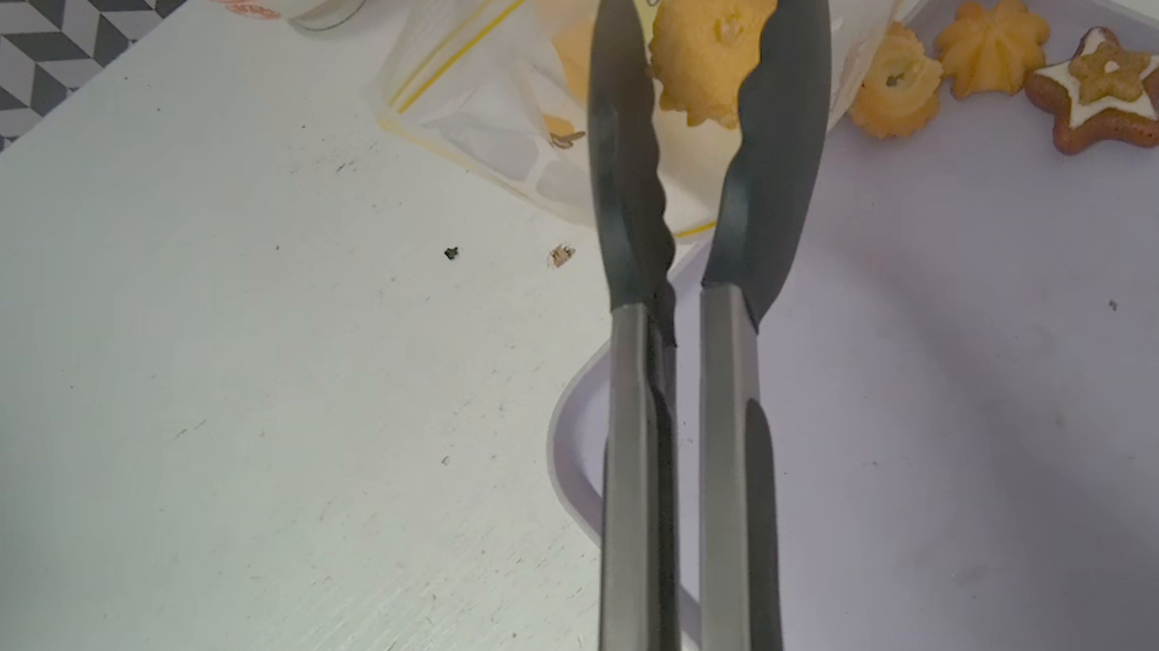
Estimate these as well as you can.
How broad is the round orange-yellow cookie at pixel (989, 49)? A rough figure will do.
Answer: about 4 cm
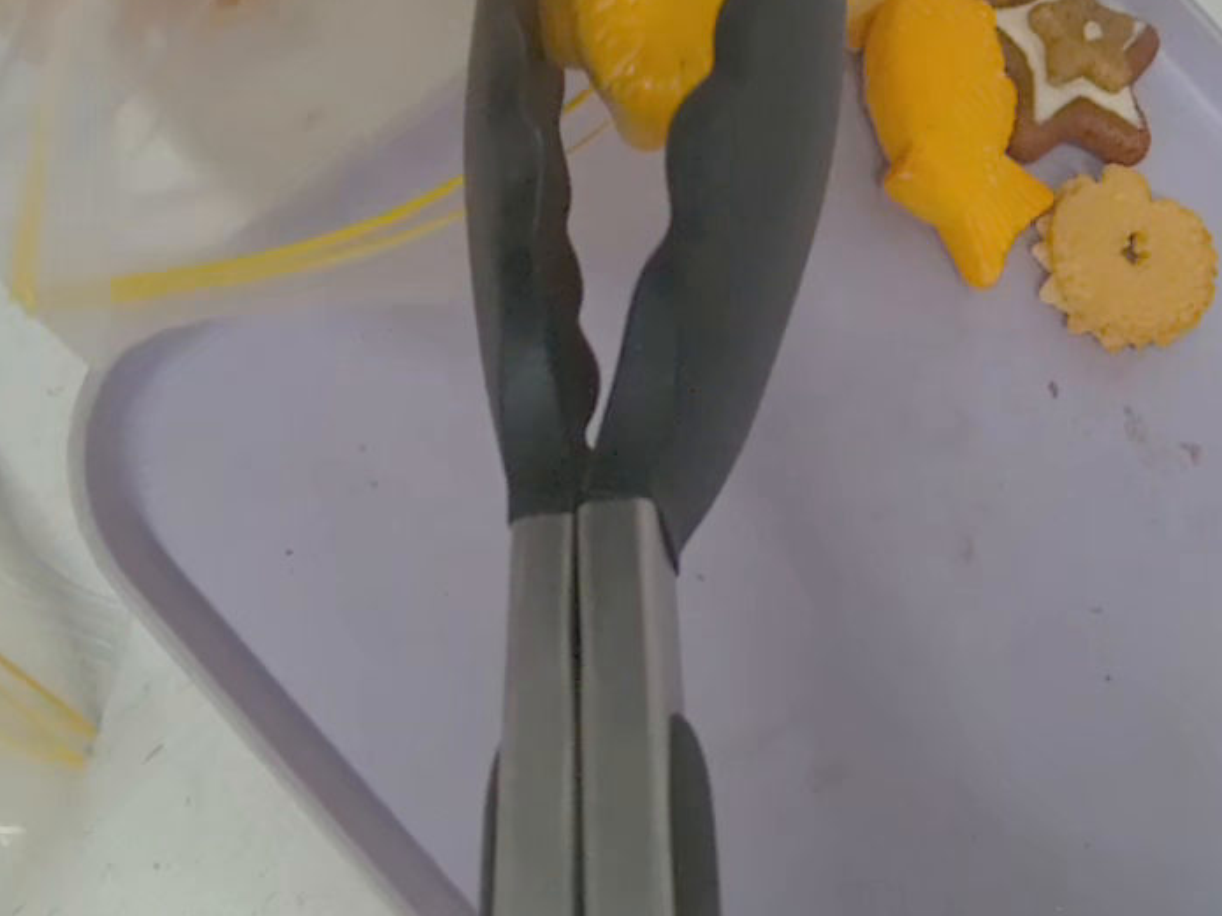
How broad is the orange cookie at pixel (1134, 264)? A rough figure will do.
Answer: about 4 cm
